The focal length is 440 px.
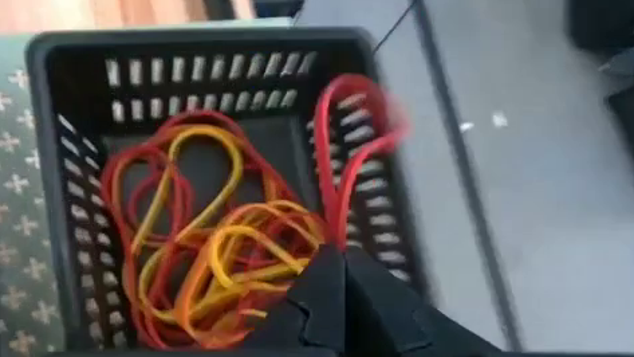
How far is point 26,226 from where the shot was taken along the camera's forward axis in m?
0.147

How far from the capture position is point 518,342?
58.34 inches

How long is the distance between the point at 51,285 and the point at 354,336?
11.7 centimetres

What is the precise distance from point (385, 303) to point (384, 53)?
60.01 inches

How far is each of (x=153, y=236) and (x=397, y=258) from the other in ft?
0.295

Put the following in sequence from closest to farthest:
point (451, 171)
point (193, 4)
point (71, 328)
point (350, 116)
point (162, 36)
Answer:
point (71, 328) < point (162, 36) < point (350, 116) < point (193, 4) < point (451, 171)

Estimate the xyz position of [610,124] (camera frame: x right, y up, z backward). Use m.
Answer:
(1.295, 0.239, -1.941)

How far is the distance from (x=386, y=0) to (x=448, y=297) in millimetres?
1049

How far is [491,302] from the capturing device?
147.1 centimetres

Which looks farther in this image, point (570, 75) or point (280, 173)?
point (570, 75)

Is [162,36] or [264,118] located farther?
[264,118]

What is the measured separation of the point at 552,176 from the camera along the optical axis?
1723 millimetres

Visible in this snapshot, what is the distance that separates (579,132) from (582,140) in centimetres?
3.5

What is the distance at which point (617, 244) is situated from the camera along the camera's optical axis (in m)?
1.789

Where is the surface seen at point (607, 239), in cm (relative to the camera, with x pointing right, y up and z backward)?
(118.1, -24.8, -177.5)

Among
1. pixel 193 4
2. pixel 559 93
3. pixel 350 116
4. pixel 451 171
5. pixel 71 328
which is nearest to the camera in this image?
pixel 71 328

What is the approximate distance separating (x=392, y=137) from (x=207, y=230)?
7.6 cm

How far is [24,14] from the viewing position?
30.3cm

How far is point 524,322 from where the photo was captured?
1.511 m

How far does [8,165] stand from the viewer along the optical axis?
149 millimetres

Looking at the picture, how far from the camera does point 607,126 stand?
193.0 centimetres

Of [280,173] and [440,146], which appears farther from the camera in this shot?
[440,146]

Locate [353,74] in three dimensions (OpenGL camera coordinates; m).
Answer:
(0.013, 0.039, -0.163)
